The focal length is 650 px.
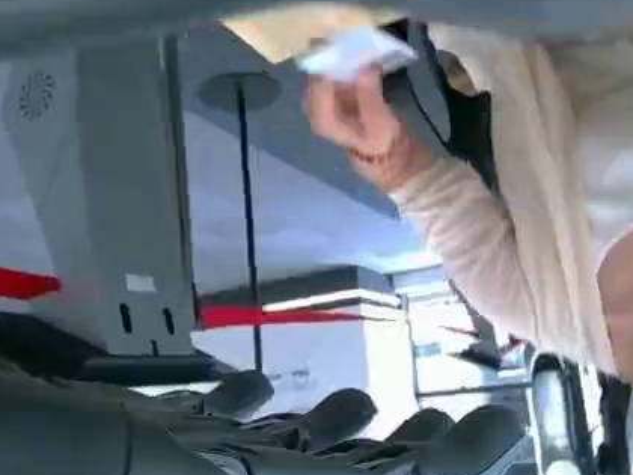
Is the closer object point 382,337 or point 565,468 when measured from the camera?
point 565,468

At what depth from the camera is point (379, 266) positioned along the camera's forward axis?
225.98 inches

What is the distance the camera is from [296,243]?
180.39 inches

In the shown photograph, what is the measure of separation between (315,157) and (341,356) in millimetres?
2727

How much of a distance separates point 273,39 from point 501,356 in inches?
126.93

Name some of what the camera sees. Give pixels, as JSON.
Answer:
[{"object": "card", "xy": [356, 52]}]

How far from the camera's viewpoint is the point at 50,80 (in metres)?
1.151

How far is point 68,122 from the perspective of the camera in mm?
1109

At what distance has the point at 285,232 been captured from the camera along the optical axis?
4.305 metres

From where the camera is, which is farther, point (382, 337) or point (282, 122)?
point (382, 337)

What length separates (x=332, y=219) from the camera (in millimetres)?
4117

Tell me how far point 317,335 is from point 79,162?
14.561ft

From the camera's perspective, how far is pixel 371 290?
5.718m

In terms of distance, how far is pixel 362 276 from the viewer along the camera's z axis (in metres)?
5.669

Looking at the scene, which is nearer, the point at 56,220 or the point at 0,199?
the point at 56,220

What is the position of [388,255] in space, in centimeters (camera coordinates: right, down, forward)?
(59.2, 15.5, 540.6)

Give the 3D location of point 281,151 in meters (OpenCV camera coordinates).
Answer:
(-0.156, -0.377, 2.915)

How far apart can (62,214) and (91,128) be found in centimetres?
15.6
